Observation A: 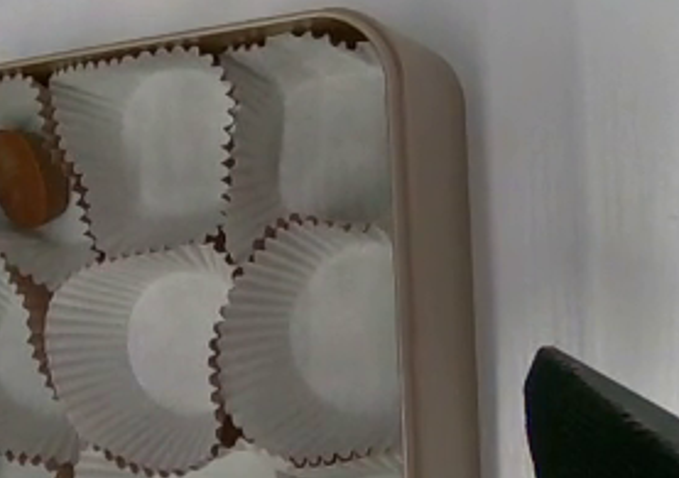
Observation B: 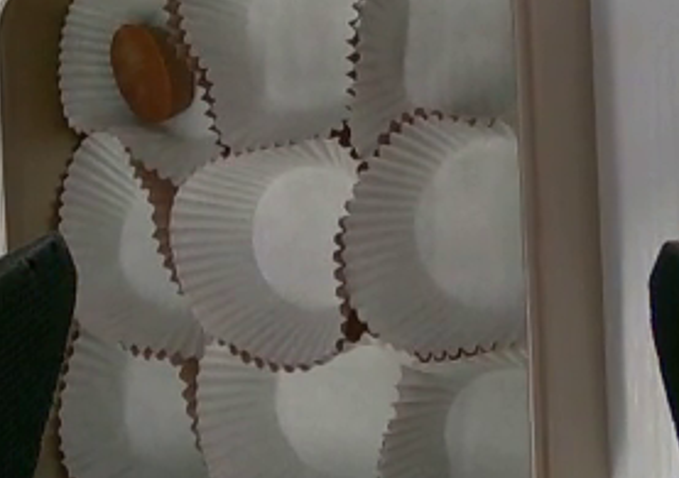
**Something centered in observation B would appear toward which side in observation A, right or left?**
left

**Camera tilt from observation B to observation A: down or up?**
up

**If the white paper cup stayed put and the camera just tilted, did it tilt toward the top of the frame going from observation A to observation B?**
no

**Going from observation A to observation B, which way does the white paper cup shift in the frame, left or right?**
right

